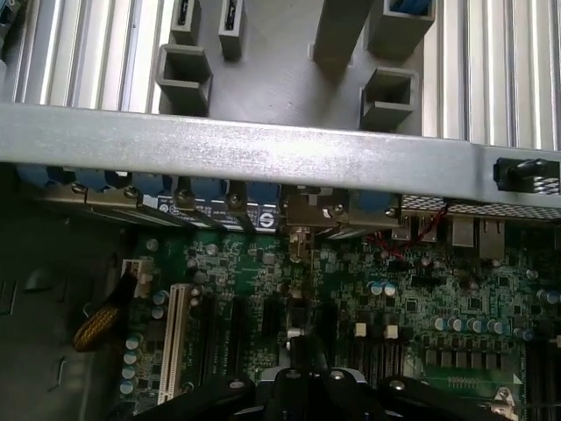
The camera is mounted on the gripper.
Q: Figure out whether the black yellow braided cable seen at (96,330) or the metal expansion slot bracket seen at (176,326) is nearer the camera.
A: black yellow braided cable
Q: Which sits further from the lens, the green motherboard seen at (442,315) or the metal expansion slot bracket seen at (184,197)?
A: green motherboard
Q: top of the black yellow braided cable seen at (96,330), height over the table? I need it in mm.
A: 86
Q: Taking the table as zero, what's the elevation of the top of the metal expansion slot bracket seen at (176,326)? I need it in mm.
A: 30
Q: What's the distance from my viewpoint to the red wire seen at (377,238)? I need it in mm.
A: 230
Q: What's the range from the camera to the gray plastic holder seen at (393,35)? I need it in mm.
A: 265
